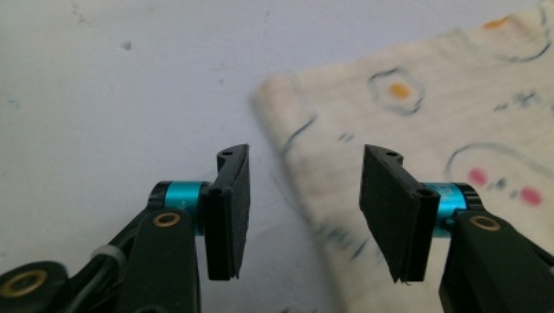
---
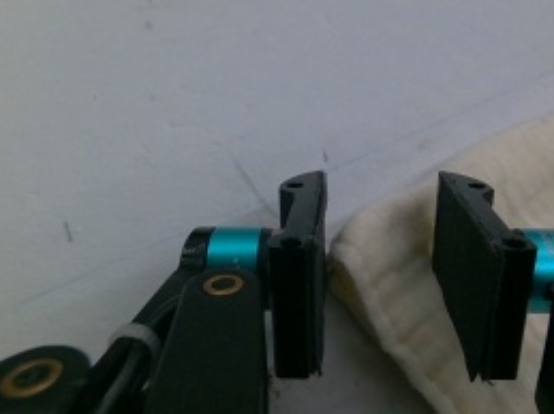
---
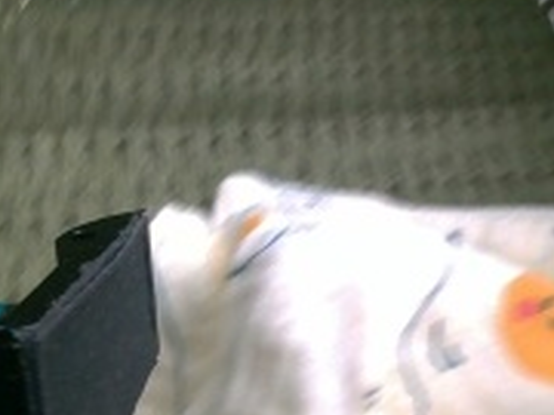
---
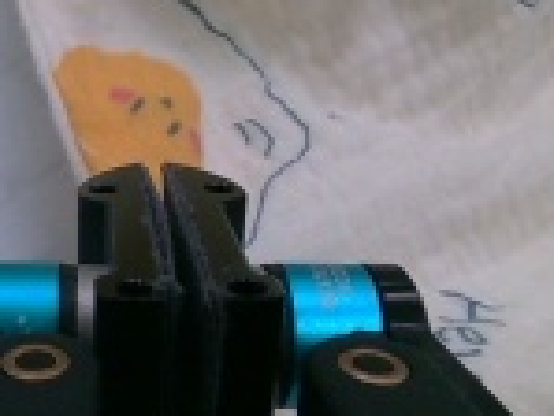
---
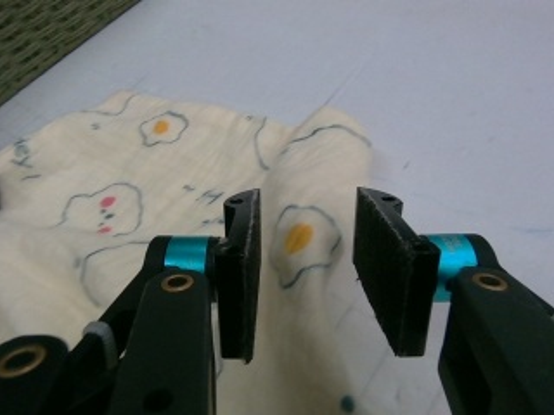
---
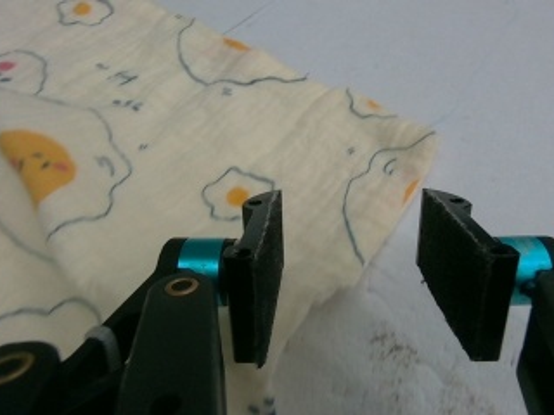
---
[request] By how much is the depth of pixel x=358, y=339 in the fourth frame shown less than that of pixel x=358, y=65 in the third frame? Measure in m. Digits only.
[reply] 0.175
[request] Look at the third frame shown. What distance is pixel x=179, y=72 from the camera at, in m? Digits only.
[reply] 0.249
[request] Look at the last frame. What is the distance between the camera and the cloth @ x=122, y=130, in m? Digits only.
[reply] 0.185
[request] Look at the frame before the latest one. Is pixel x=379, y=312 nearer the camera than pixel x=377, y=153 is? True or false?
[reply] True
